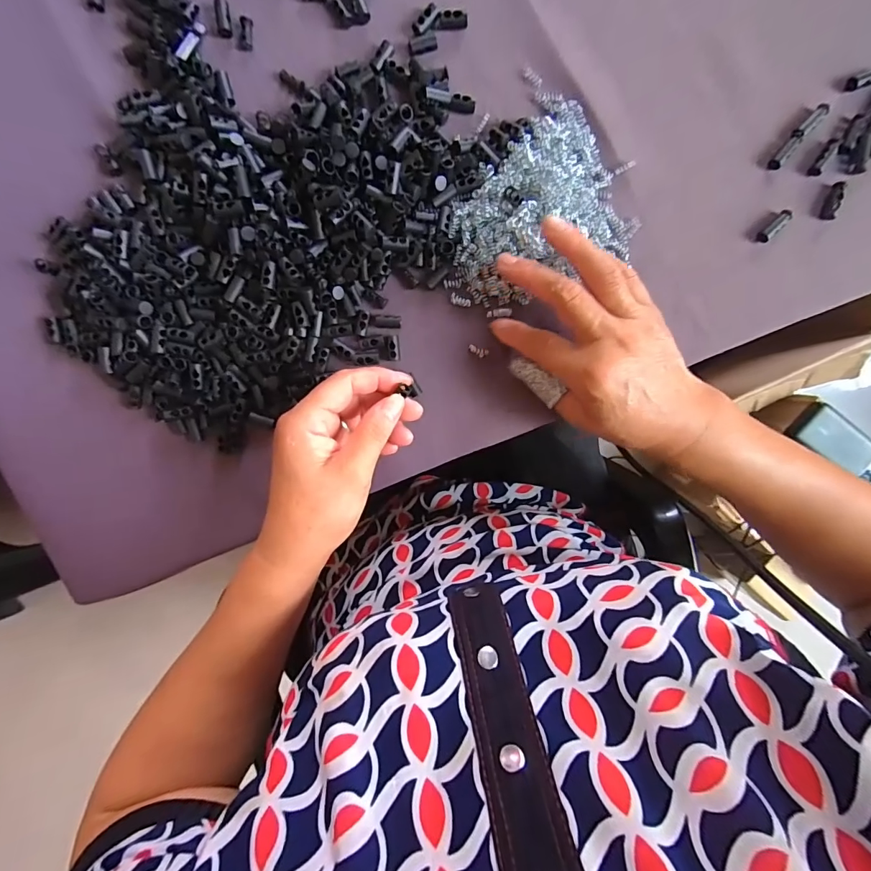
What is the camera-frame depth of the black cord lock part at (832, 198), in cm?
30.4
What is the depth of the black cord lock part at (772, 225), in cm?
30.6
